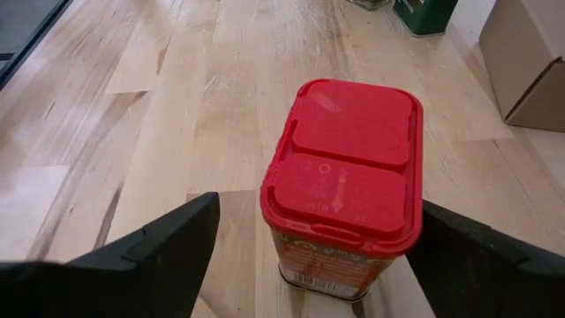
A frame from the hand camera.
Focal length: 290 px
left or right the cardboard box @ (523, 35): right
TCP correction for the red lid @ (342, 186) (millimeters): right: 6, up: 20
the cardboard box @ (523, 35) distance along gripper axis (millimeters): 109
